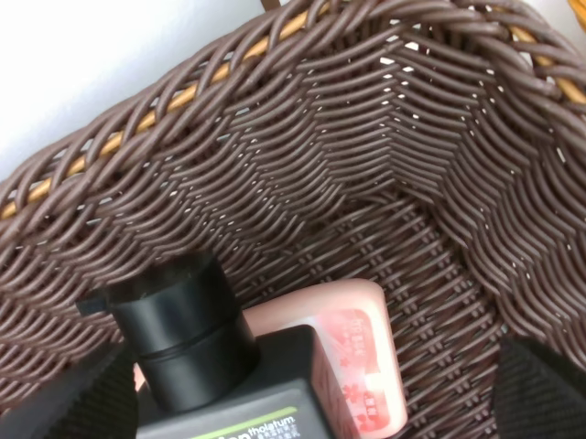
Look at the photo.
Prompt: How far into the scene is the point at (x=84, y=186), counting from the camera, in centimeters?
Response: Approximately 21.1 cm.

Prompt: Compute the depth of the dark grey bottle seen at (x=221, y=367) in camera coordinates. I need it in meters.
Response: About 0.180 m from the camera.

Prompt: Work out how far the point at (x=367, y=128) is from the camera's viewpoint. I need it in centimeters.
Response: 24.9 cm.

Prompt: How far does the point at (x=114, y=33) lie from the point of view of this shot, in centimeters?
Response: Roughly 28.9 cm.

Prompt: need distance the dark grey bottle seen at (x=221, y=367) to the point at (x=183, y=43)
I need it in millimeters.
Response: 173 mm

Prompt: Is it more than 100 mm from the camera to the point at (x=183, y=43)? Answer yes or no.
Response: yes

